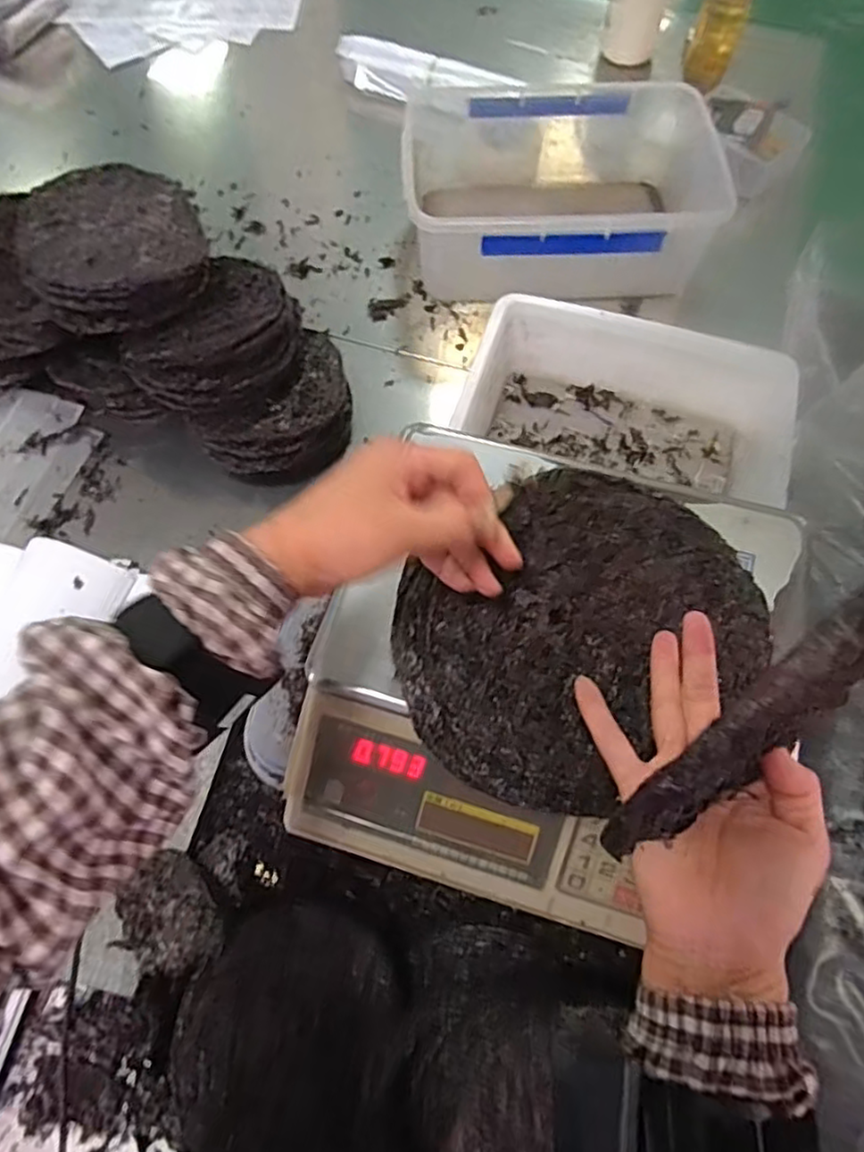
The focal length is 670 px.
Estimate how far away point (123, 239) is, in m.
0.72
